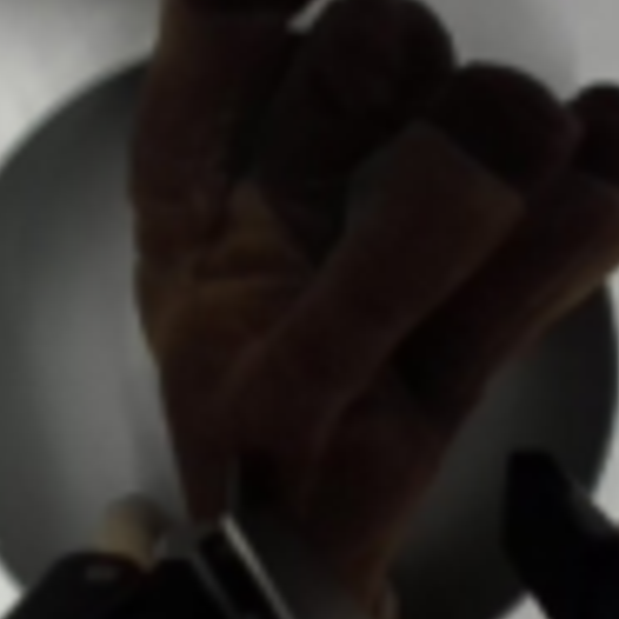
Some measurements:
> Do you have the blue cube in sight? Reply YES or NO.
NO
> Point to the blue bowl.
blue bowl not found
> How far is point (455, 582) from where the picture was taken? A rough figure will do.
approximately 22 centimetres
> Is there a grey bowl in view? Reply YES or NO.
YES
